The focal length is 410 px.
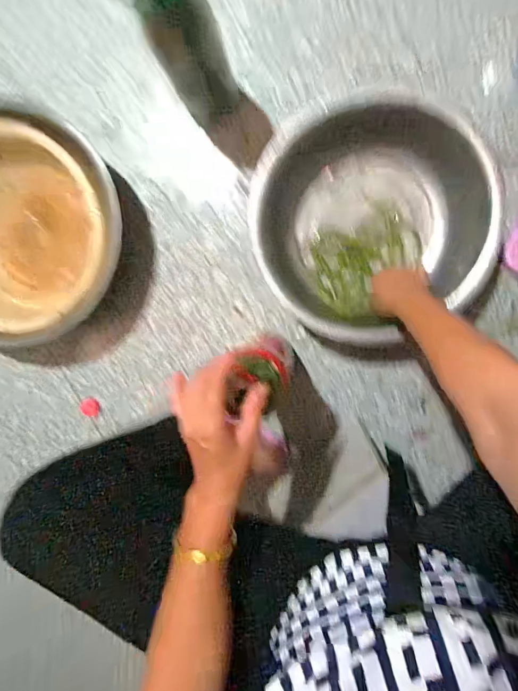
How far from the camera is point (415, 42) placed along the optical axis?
66.3 centimetres

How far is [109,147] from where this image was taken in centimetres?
70.1

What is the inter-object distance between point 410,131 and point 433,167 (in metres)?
0.066

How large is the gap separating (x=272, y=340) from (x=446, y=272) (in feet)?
0.987

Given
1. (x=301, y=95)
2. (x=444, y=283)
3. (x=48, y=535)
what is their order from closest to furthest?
(x=48, y=535) < (x=444, y=283) < (x=301, y=95)

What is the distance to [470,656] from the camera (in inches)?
9.21

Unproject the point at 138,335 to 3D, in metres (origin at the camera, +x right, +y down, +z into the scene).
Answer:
(-0.220, -0.019, 0.758)

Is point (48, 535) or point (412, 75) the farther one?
point (412, 75)

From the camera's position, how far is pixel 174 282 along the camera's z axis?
0.731 meters

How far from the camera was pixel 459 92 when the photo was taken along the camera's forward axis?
0.650 m

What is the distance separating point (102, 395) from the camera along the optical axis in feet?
2.539

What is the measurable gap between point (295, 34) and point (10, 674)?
5.392 feet

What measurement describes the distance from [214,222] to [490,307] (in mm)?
490

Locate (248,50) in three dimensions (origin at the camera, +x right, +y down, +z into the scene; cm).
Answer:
(-1.8, -47.9, 67.4)

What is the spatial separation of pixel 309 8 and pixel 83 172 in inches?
17.62

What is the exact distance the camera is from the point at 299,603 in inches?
15.97

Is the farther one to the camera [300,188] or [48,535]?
[300,188]

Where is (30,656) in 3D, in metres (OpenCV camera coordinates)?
(-0.639, 0.866, 1.156)

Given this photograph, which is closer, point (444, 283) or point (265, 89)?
point (444, 283)

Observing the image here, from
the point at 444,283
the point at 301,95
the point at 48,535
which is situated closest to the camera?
the point at 48,535

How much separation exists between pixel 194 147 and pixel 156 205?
0.120m

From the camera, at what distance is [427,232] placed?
0.673m

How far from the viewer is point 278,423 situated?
0.745 metres
